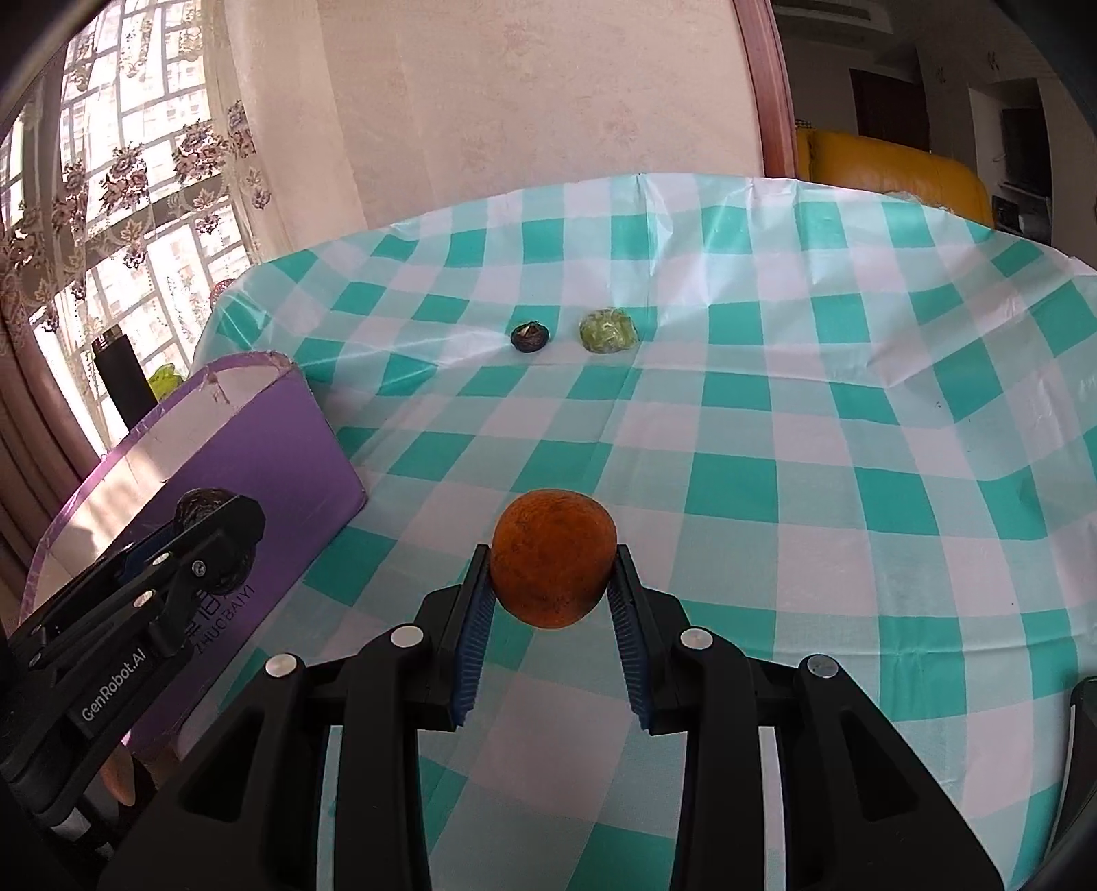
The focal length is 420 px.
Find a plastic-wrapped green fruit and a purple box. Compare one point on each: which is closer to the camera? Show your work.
Plastic-wrapped green fruit: at (607, 329), depth ≈ 40.3 cm
Purple box: at (245, 428), depth ≈ 19.9 cm
Depths: 19.9 < 40.3
Closer to the camera: purple box
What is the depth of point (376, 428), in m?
0.389
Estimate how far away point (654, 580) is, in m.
0.206
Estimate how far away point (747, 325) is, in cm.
38.5
